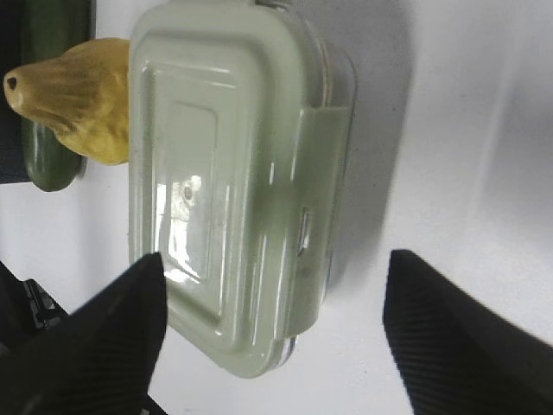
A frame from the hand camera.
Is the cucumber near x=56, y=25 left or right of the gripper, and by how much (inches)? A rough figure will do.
6 inches left
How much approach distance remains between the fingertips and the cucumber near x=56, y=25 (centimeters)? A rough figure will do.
roughly 23 centimeters
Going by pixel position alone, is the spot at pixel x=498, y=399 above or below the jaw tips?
below
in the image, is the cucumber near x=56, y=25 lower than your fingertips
no
